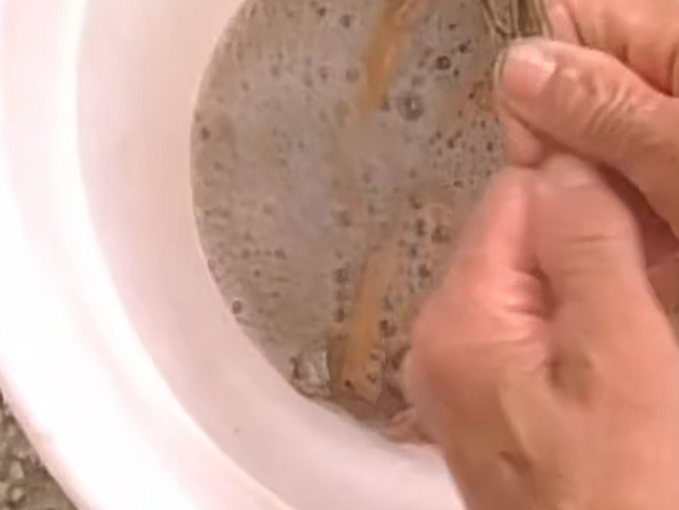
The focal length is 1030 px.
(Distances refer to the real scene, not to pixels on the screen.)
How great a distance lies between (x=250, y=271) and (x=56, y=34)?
19.5 cm

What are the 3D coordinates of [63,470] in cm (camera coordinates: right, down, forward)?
(-7.0, 5.5, 27.5)

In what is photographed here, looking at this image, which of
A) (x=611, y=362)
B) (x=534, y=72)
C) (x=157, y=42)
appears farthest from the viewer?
(x=157, y=42)

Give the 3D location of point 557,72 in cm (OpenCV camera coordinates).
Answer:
(5.2, -4.3, 24.1)

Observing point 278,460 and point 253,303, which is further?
point 253,303

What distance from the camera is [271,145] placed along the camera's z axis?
1.634ft

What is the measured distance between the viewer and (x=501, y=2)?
0.256 metres

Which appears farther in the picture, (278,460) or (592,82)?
(278,460)

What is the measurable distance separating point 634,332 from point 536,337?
0.076 ft

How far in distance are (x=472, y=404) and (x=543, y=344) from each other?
0.021m

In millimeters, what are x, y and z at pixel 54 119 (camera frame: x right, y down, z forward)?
(-85, -41, 318)

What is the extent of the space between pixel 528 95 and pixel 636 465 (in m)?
0.091

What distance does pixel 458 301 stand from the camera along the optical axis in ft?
0.785

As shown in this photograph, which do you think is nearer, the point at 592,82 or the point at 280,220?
the point at 592,82

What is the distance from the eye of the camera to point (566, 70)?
240mm

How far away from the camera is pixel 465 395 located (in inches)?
9.24

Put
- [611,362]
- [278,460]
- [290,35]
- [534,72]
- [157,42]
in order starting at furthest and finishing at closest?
[290,35], [157,42], [278,460], [534,72], [611,362]

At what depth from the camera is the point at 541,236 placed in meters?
0.239

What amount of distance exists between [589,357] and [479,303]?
30mm

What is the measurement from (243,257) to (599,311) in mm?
291

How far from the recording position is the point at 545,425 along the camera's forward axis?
22.0 centimetres

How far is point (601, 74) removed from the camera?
0.778ft

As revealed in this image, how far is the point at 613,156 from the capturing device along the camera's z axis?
235 millimetres
